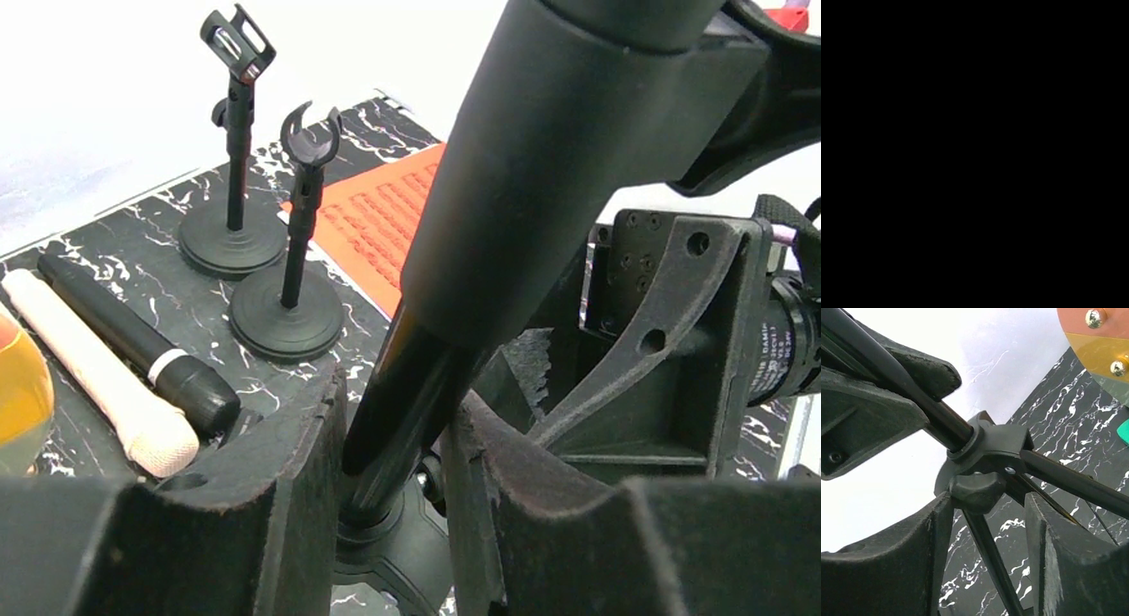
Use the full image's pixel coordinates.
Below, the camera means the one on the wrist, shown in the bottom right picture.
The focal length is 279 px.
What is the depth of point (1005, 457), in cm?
14.6
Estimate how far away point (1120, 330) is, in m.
0.304
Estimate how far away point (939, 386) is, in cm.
14.1
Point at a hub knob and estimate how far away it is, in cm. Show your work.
Position in the image: (978, 489)
Opposite edges: (952, 496), (1004, 491)
Size in the image = sqrt((1004 - 952)**2 + (496 - 491)**2) = 52 px
Actual size ~ 2.7 cm
Depth = focal length * actual size / size in the image = 279 * 2.7 / 52 = 14.5 cm
